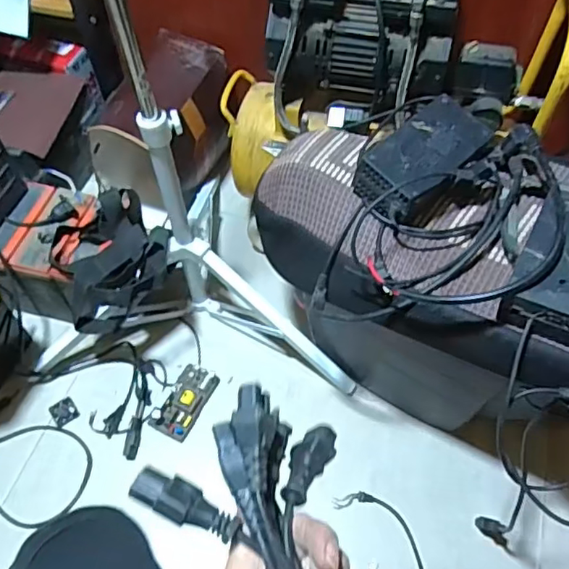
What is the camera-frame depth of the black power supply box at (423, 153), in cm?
71.8
